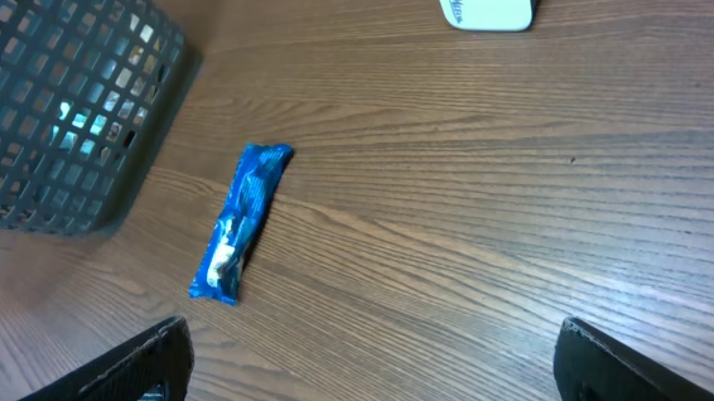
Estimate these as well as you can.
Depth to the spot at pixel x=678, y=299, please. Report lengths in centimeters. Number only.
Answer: 26.0
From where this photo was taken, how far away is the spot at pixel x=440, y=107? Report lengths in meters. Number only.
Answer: 0.402
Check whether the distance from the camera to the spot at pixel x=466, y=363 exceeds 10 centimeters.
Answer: Yes.
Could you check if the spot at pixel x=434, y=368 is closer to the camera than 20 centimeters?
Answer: No.
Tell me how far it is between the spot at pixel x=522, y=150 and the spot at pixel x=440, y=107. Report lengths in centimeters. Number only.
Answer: 9.6
